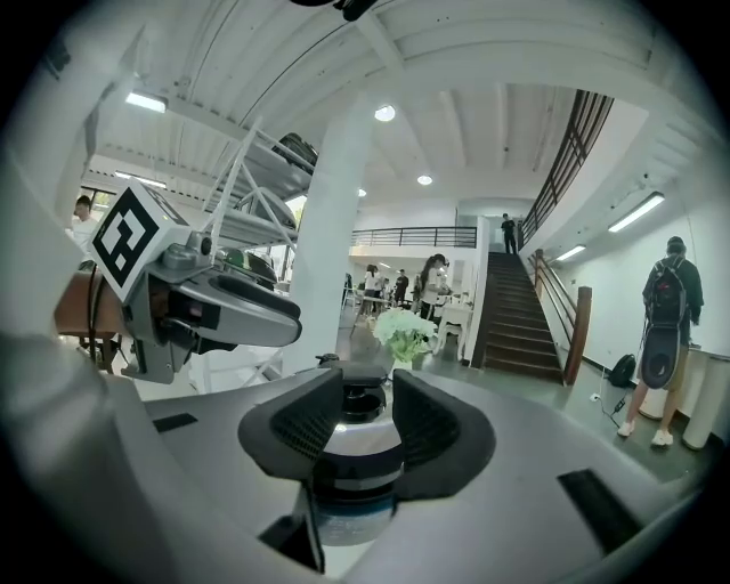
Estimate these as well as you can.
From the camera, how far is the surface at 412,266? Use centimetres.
Somewhere near 671.2 centimetres.

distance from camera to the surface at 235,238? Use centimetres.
It's about 140.2 centimetres away.

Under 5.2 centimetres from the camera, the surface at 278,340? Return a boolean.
false

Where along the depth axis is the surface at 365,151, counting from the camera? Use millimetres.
That's 1066 millimetres.

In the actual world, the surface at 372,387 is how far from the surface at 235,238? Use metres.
About 1.838 metres, straight-line.

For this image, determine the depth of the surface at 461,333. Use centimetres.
About 237.9 centimetres.

